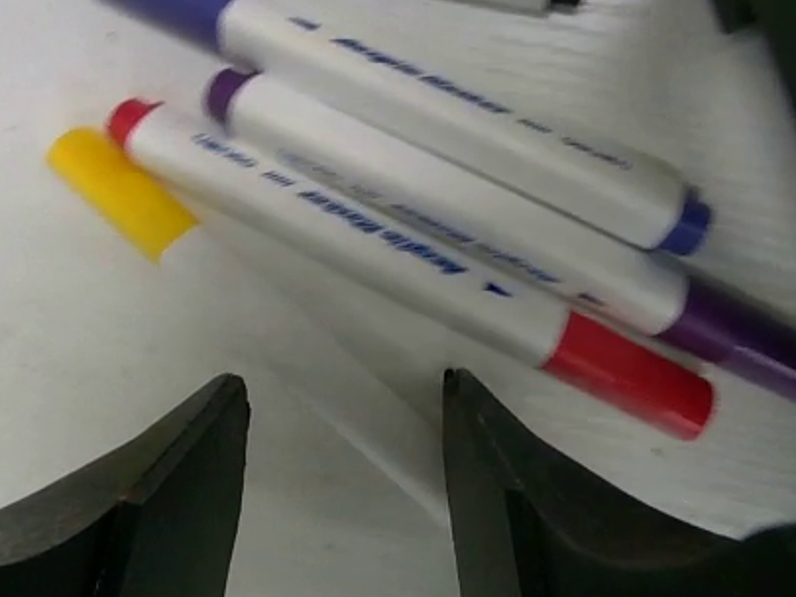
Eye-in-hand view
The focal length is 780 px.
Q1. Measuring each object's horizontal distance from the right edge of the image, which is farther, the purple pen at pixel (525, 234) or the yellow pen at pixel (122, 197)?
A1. The yellow pen

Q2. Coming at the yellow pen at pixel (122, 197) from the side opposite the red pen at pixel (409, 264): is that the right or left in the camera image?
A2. Left

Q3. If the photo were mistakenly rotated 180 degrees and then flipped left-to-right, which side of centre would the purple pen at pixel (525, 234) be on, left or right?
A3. Right

